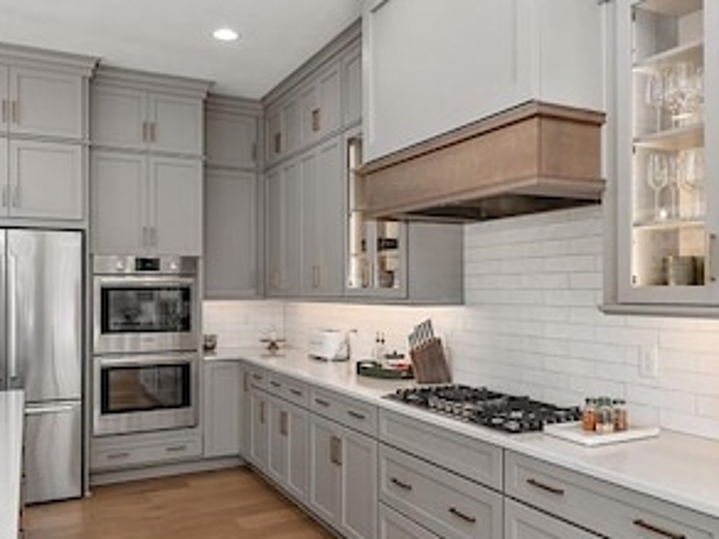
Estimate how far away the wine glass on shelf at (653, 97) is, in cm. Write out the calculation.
Endpoints: (649, 65), (651, 135)
True size ≈ 22.9 cm
Size in the image = √((651 − 649)² + (135 − 65)²) = 70 px
Focal length ≈ 700 px
Depth = focal length × true size ÷ size in the image = 700 × 22.9 ÷ 70 = 229.0 cm
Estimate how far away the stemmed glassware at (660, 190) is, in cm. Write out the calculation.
Endpoints: (659, 152), (659, 221)
True size ≈ 22.1 cm
Size in the image = 221 − 152 = 69 px
Depth = focal length × true size ÷ size in the image = 700 × 22.1 ÷ 69 = 224.2 cm
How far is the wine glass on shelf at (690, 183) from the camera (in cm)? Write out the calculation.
Endpoints: (690, 147), (691, 219)
True size ≈ 22.3 cm
Size in the image = √((691 − 690)² + (219 − 147)²) = 72 px
Depth = focal length × true size ÷ size in the image = 700 × 22.3 ÷ 72 = 216.8 cm
